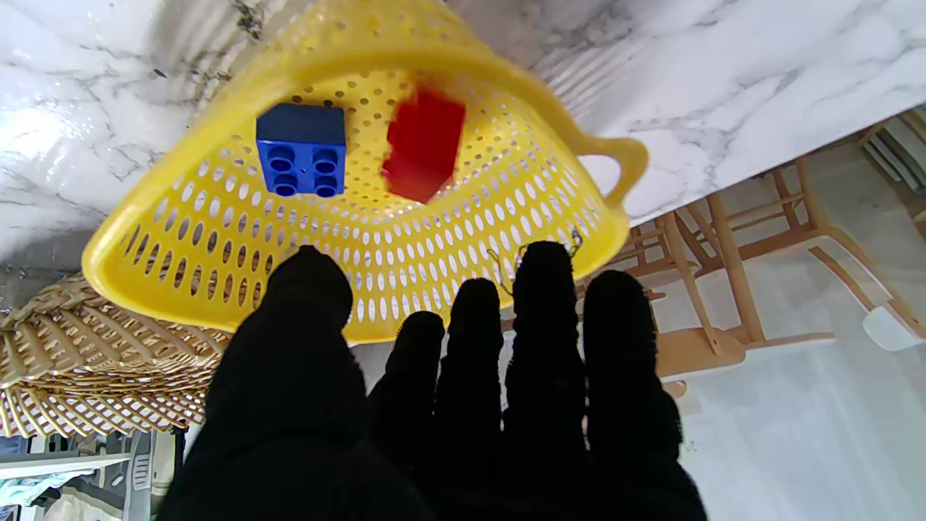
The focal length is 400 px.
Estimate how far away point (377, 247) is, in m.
0.232
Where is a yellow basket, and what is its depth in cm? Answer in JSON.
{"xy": [184, 250], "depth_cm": 15.5}
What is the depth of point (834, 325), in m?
0.454
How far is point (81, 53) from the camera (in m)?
0.124
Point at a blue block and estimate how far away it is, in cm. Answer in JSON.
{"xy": [300, 129], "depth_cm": 14.4}
